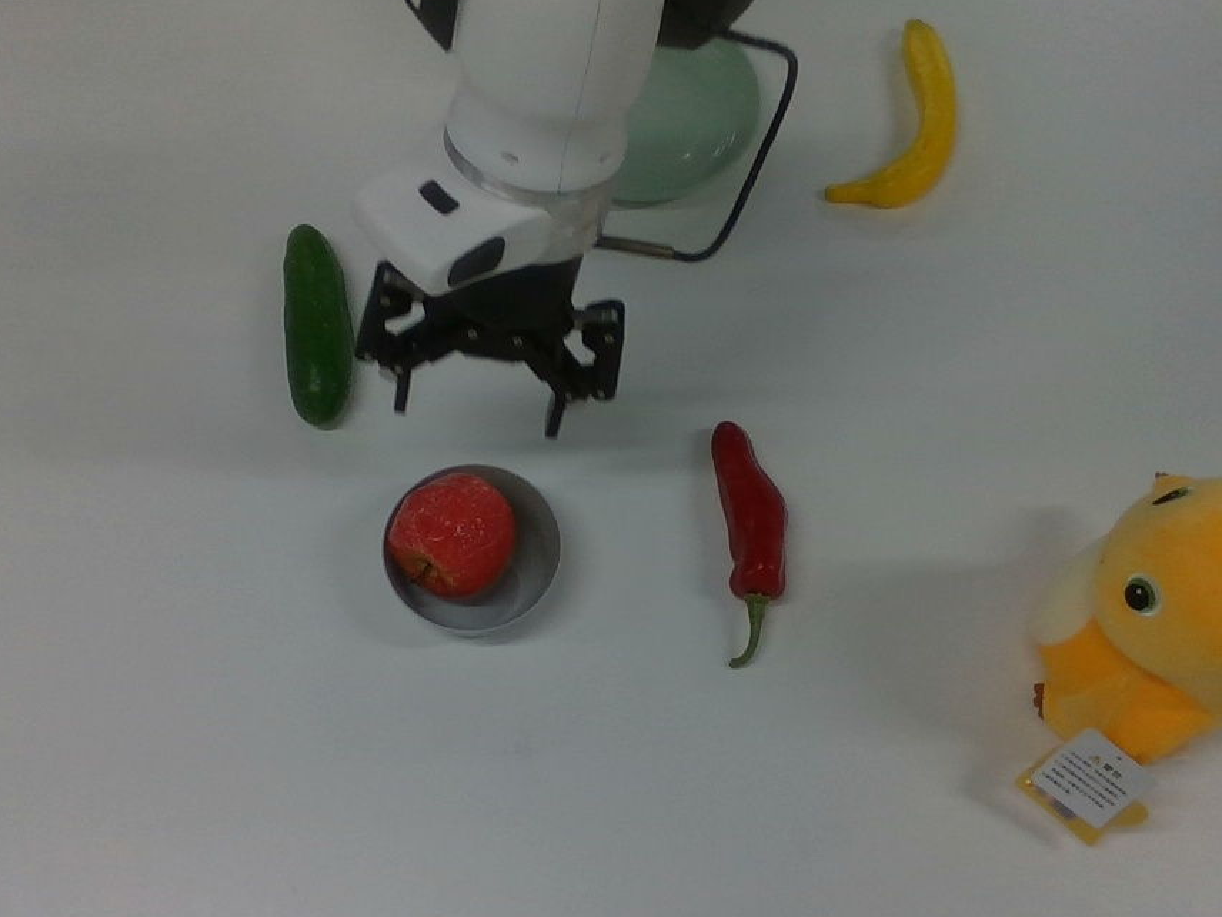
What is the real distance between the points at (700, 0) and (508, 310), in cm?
17.8
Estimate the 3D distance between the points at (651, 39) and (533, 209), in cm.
9.4
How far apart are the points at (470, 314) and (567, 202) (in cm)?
9.8
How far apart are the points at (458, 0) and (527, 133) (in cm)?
6.8
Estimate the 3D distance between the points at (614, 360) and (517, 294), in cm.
9.1
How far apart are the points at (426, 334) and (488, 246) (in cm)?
14.4
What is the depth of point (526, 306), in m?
0.651
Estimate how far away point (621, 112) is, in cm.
56.3
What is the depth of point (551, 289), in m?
0.649
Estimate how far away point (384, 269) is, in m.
0.692
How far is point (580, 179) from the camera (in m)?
0.582
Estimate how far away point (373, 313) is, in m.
0.695
